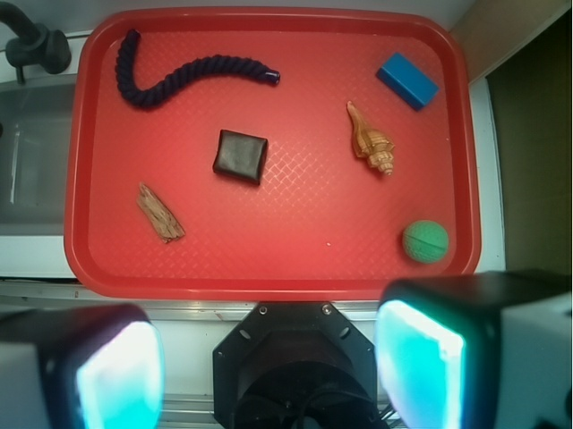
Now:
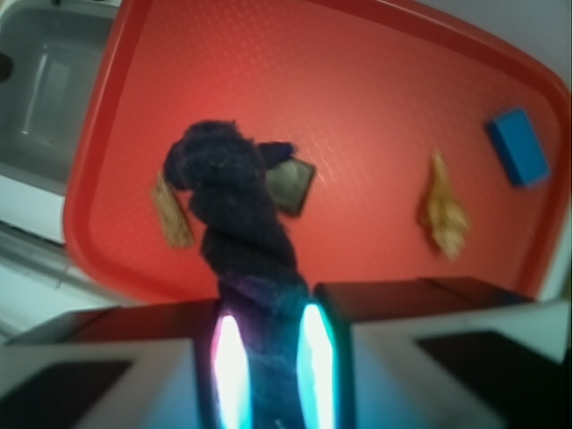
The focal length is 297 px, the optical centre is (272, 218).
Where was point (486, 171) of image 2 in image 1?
[391, 105]
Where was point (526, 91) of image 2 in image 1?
[399, 41]
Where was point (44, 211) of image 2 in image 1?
[45, 254]
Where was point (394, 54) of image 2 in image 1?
[293, 47]
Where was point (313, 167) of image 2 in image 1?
[264, 139]
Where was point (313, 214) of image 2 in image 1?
[273, 178]
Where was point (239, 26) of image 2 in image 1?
[173, 60]
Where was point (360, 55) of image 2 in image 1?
[268, 55]
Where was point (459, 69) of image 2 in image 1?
[343, 42]
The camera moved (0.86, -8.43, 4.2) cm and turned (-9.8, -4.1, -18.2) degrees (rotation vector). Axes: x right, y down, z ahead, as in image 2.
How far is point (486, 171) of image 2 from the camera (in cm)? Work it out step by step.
Match in image 1: (391, 105)
Lens distortion: too large to triangulate
Depth by eye ≈ 24.6 cm
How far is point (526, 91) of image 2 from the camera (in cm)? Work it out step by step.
Match in image 1: (399, 41)
Lens distortion: too large to triangulate
Depth by eye ≈ 23.7 cm
